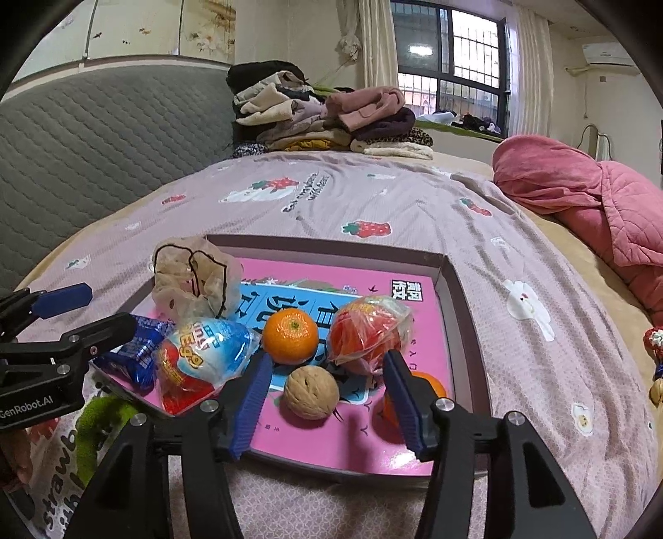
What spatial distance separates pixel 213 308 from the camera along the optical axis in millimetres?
197

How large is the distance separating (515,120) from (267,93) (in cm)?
250.0

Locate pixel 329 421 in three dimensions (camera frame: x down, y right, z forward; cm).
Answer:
(8.0, 0.0, 14.0)

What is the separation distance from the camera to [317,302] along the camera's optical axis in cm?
23.4

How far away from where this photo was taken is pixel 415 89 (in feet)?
7.552

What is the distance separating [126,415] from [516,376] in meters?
0.285

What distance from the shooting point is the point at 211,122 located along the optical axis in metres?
0.920

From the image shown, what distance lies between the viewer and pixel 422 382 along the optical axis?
0.288 feet

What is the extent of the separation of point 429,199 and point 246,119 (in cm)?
104.9

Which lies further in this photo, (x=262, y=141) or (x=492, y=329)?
(x=262, y=141)

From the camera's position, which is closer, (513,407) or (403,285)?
(513,407)

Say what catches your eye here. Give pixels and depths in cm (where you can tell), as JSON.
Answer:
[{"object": "shallow box", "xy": [456, 299], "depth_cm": 20.9}, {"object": "beige scrunchie", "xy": [190, 273], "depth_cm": 21.0}, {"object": "green knitted ring", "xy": [100, 427]}, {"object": "walnut", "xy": [311, 391], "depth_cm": 13.1}, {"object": "blue snack packet", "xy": [136, 351], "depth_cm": 14.5}]

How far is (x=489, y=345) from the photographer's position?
7.28 inches

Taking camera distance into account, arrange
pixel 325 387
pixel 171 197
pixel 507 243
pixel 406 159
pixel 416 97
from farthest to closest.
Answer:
1. pixel 416 97
2. pixel 406 159
3. pixel 171 197
4. pixel 507 243
5. pixel 325 387

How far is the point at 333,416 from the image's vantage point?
5.62 inches

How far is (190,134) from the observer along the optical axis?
82.1 cm

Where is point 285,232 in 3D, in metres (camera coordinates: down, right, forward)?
(-0.083, -0.063, 0.357)

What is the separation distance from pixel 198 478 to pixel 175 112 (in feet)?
3.857
